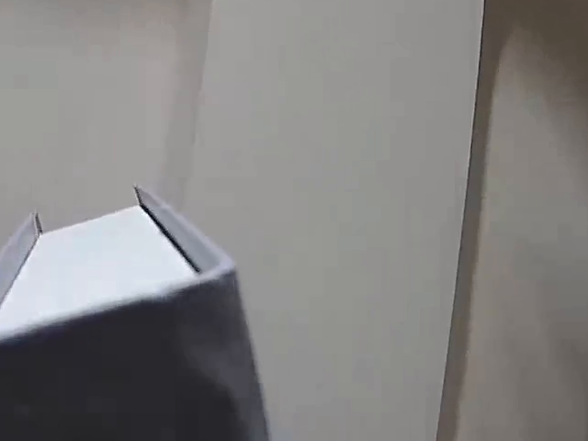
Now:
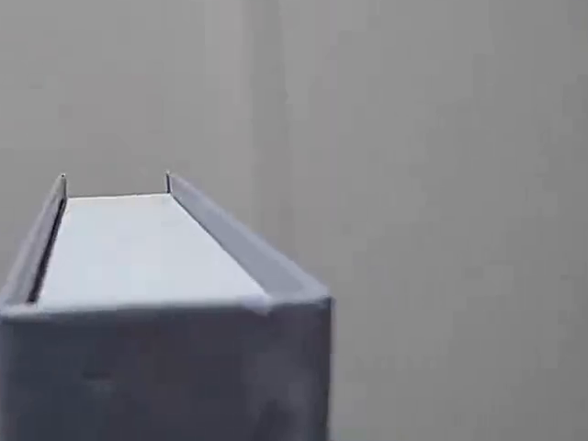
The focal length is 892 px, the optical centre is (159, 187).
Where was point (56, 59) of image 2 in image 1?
out of view
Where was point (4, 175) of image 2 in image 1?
out of view
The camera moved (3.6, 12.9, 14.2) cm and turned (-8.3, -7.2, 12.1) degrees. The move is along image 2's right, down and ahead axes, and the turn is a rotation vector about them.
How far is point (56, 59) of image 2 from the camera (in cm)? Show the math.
In image 1: out of view, so can't triangulate
Estimated depth: about 143.8 cm
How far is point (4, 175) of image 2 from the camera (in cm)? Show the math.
In image 1: out of view, so can't triangulate
Estimated depth: about 144.2 cm
